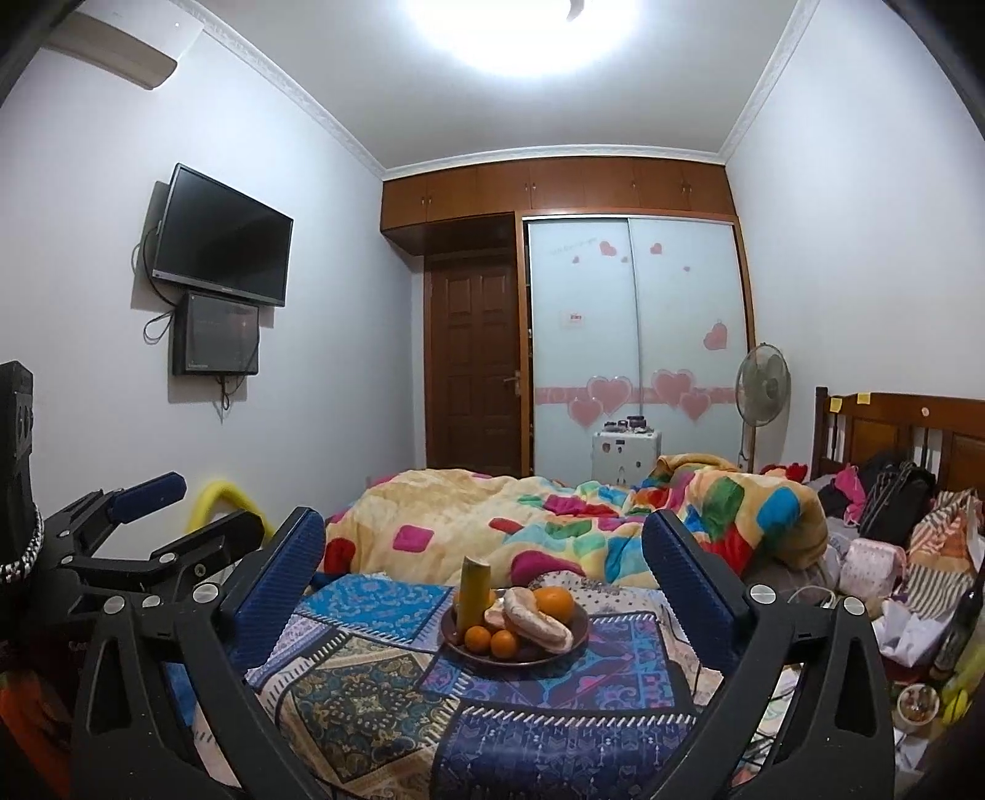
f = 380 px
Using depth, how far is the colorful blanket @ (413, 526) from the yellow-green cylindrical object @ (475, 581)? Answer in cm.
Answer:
52.6 cm.
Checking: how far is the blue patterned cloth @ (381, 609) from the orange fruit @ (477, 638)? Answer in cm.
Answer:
19.2 cm.
